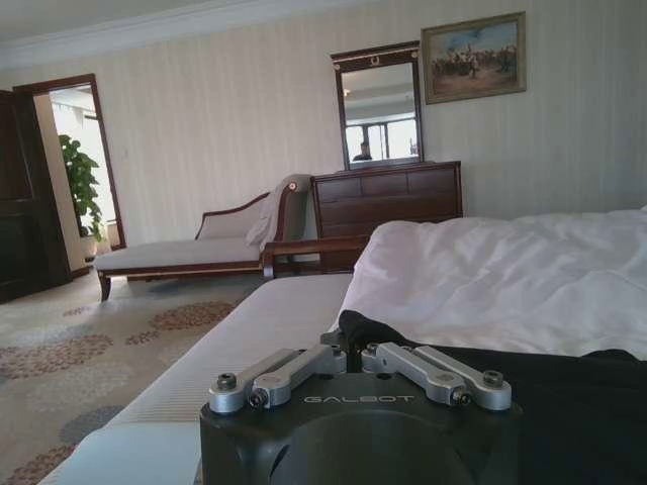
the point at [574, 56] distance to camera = 3.16 m
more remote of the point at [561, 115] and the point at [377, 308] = the point at [561, 115]
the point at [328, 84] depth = 3.51 m
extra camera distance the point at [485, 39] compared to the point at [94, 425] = 1.70 m
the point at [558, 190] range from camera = 3.35 m
